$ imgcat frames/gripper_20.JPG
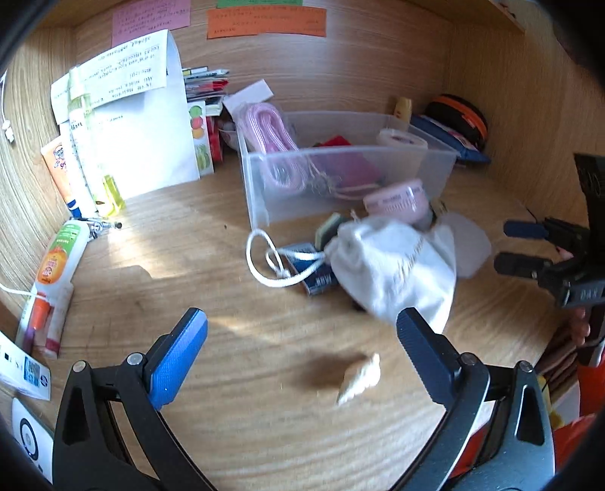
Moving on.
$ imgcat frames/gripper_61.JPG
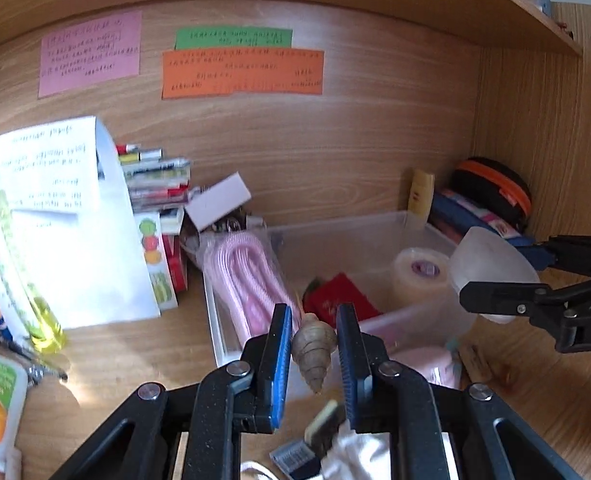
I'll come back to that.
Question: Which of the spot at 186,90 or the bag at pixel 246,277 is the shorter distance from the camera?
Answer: the bag at pixel 246,277

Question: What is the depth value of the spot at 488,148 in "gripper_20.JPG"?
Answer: 35.0 cm

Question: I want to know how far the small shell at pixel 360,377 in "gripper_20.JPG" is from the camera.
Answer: 11.2 cm

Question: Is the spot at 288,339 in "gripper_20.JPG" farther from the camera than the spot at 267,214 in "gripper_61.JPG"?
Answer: nope

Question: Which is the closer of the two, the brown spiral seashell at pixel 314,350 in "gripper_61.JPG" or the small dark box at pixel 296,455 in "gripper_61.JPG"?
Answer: the brown spiral seashell

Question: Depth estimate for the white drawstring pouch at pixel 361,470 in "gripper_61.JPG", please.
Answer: 12.7 cm

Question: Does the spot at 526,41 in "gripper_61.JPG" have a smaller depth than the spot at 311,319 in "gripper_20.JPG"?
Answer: nope

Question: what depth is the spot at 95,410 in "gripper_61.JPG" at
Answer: 18.0 cm

